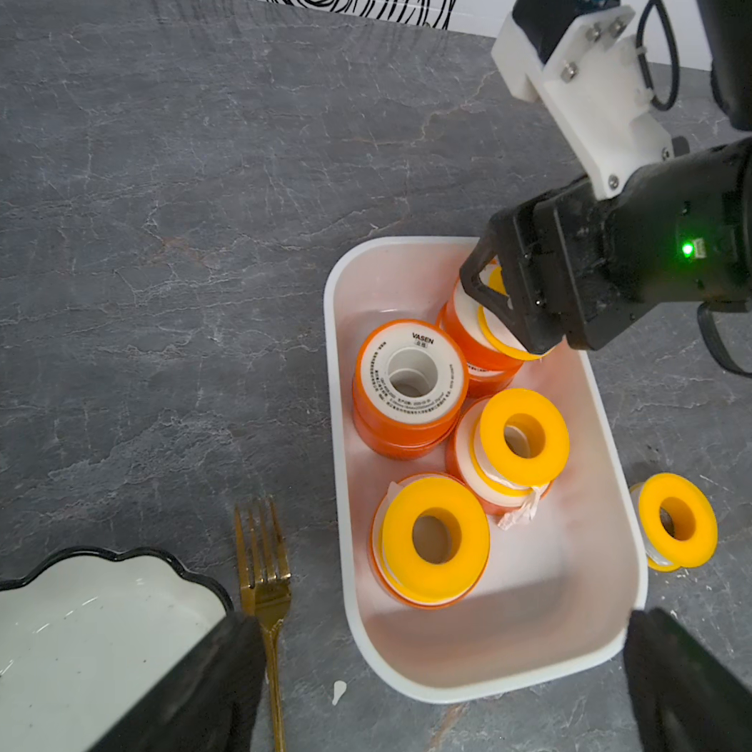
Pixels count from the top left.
In the picture, is the scalloped white dish at <58, 653> further left or further right than the gold fork at <266, 578>?
1. right 2. left
2. left
Which way must the white storage box at <503, 675> move to reach the gold fork at <266, 578>, left or right?
1. left 2. right
1. left
Quick check: if the gripper pushes 2in straight ahead, do the fingertips go beyond the gold fork at <266, 578>?
1. Yes 2. No
2. No
What's the vertical direction in the image for the gripper to retreat from the white storage box at <503, 675>?
1. down 2. up
2. up
Would a 2in advance of the gripper push its fingertips past the spot where they're even with the white storage box at <503, 675>?
1. Yes 2. No
2. No
